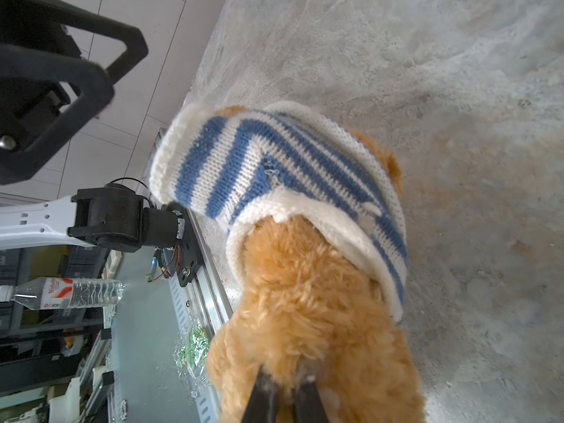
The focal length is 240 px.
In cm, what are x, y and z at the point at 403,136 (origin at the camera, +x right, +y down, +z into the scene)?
(10.1, -5.7, 20.3)

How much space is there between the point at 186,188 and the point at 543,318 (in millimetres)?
202

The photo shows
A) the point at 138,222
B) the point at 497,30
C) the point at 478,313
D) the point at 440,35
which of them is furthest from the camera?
the point at 138,222

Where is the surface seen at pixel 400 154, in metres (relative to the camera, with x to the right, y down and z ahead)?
(0.098, -0.043, 0.202)

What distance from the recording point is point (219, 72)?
0.453 m

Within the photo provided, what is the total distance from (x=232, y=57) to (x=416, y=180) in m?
0.377

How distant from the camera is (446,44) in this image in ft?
0.637

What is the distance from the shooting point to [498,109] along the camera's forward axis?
0.164 m

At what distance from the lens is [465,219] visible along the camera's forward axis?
0.537ft

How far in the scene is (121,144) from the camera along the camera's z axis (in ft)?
1.992

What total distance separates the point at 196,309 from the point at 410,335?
0.308m

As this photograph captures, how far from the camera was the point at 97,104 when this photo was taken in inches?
5.19

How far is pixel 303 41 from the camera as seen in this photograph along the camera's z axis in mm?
307

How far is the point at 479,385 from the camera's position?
0.142 meters

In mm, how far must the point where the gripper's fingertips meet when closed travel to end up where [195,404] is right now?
336

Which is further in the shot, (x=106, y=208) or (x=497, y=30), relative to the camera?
(x=106, y=208)

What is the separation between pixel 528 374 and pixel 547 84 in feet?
0.523

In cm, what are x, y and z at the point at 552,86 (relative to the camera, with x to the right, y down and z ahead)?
(16.0, -6.9, 15.0)

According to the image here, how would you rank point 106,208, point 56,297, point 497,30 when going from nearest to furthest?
point 497,30
point 106,208
point 56,297

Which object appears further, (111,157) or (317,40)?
(111,157)

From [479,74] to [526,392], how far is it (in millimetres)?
190

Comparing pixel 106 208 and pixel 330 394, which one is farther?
pixel 106 208

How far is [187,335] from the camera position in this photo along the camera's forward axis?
0.355 m

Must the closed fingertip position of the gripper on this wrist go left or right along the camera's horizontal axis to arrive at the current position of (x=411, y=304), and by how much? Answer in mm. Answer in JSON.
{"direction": "right", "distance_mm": 99}

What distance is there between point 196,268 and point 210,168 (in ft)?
1.037

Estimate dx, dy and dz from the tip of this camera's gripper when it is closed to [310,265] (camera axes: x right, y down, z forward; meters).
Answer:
(0.014, -0.035, 0.007)

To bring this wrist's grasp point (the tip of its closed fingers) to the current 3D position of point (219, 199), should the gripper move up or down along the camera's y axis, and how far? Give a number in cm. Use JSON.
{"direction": "up", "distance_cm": 6.1}
